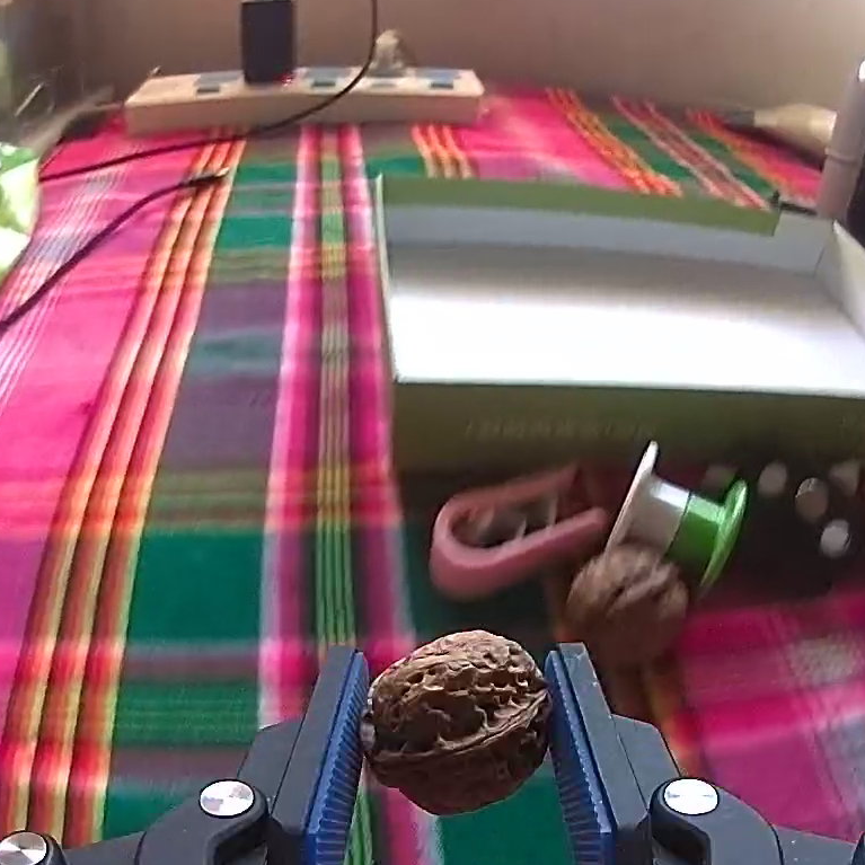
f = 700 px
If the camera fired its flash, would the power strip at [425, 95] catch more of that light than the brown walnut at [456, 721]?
no
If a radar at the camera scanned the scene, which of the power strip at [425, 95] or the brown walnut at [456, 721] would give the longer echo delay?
the power strip
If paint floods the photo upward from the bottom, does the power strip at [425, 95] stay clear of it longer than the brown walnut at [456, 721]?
yes
